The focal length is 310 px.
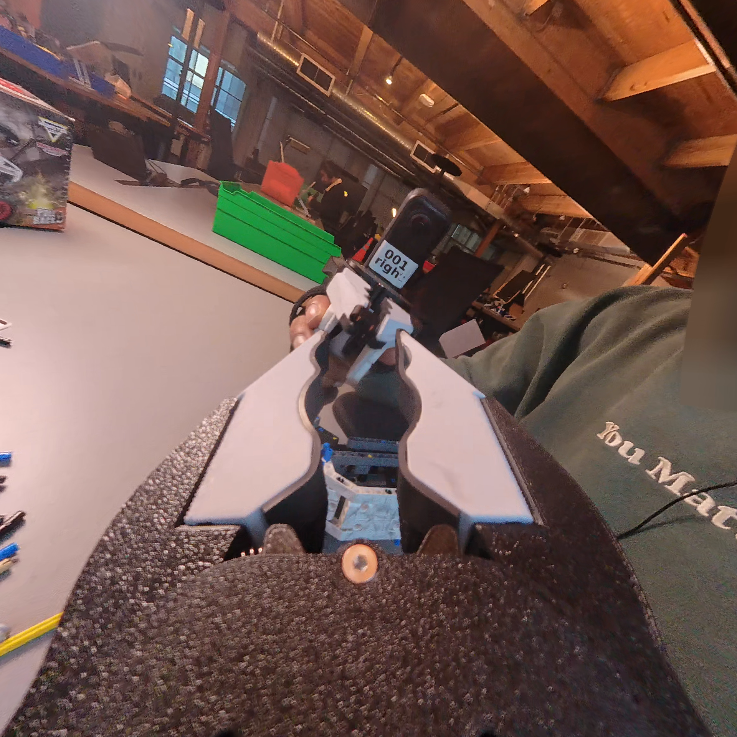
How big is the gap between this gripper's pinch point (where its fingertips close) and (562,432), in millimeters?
236

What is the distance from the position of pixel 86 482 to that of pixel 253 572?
217mm

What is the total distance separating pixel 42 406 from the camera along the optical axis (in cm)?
21.9

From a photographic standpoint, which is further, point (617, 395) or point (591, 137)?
point (591, 137)

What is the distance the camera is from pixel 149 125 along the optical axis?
10.738ft

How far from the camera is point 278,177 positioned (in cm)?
274.7

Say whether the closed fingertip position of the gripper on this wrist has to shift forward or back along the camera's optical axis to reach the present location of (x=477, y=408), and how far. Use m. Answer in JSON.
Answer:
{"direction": "back", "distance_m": 0.061}

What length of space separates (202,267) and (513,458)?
2.098 feet

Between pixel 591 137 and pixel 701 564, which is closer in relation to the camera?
pixel 701 564

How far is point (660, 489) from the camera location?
8.19 inches

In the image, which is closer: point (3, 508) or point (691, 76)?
point (3, 508)

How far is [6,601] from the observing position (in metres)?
0.14

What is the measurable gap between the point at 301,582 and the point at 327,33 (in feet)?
23.27

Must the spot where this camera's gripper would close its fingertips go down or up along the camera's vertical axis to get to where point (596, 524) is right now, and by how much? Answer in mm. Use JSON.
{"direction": "down", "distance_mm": 46}

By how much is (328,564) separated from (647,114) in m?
5.34

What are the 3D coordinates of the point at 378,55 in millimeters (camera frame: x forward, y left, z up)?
(4584, -151, 4647)

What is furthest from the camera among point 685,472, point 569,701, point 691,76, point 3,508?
point 691,76

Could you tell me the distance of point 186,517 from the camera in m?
0.06

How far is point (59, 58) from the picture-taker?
1972 mm

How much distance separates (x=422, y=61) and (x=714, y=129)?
3.10 metres

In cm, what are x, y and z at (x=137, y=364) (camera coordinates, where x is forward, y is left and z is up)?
(29.8, 22.3, 0.4)

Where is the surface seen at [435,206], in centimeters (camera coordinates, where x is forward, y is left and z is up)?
(25.5, -5.5, 13.4)

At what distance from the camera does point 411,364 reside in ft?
0.37

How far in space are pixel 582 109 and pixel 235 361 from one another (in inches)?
187.50

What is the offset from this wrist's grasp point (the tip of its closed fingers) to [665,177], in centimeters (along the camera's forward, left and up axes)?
(356.2, -356.7, 228.0)

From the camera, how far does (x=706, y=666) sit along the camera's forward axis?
0.16 metres

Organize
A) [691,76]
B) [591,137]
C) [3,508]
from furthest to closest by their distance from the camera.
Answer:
[591,137]
[691,76]
[3,508]
